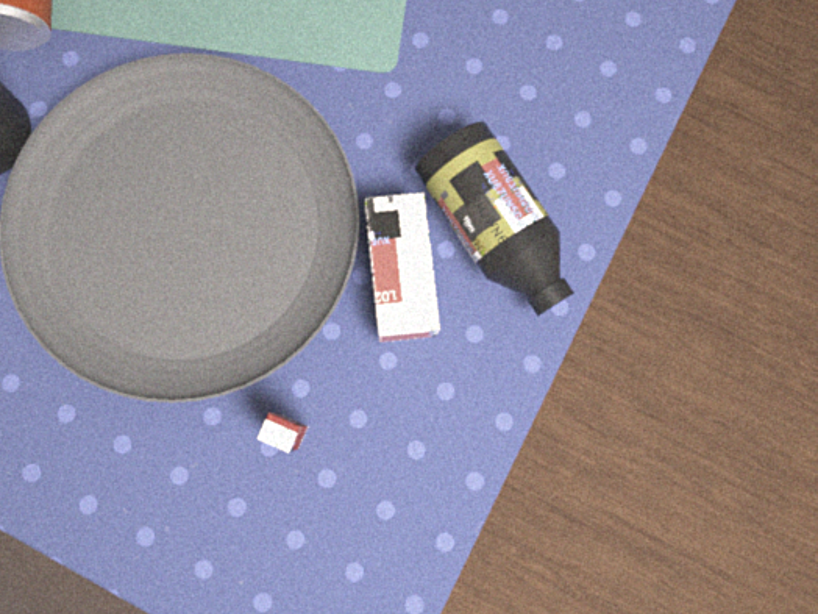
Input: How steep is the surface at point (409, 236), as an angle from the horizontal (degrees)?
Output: 0°
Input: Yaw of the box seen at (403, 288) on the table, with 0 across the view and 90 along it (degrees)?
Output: 84°
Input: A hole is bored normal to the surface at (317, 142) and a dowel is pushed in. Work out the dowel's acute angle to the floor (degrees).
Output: 63°
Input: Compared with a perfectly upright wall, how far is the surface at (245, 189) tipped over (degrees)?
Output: 90°
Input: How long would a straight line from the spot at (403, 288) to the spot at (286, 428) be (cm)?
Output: 12.2 cm
